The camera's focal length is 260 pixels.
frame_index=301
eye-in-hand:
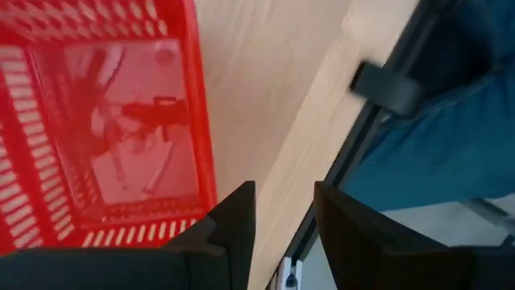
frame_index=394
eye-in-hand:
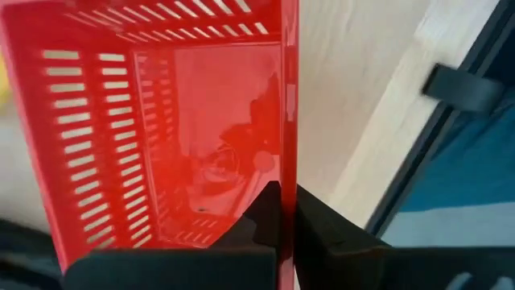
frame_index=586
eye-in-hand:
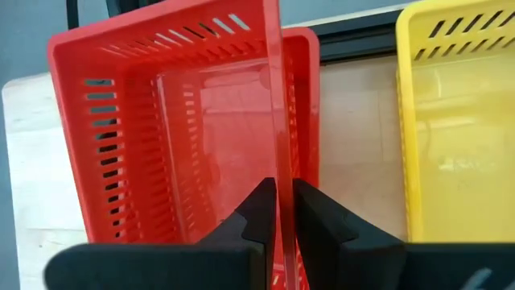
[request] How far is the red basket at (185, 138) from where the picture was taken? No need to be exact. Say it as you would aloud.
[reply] eighteen centimetres
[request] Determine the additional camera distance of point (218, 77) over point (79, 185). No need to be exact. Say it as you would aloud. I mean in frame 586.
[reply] three centimetres
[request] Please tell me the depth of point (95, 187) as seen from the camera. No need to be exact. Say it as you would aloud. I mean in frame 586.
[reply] fourteen centimetres
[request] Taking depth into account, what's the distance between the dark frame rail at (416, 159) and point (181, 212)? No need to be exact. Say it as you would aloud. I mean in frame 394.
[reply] twenty-one centimetres
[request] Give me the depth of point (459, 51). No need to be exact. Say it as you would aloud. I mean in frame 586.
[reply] fourteen centimetres
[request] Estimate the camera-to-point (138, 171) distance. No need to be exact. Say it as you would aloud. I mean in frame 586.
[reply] seventeen centimetres
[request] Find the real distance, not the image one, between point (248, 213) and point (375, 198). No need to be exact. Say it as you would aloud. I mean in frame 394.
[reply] twenty-one centimetres
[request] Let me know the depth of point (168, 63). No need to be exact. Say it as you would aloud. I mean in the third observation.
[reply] sixteen centimetres
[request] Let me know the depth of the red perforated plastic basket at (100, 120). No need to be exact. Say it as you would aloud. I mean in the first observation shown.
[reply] seventeen centimetres
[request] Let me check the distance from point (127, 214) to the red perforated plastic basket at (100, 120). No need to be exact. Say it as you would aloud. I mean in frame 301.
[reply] seven centimetres
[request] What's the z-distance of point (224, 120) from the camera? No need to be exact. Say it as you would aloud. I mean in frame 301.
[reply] nineteen centimetres
